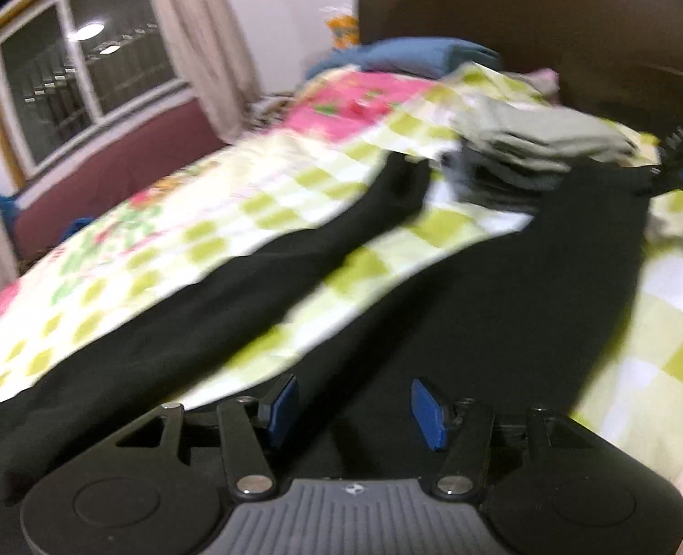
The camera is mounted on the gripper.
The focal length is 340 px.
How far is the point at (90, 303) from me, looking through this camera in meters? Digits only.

0.470

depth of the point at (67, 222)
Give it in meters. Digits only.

1.607

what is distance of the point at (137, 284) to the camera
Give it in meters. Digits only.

0.458

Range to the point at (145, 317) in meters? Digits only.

0.347

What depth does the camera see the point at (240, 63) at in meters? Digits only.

1.814

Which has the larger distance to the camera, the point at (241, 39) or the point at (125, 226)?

point at (241, 39)

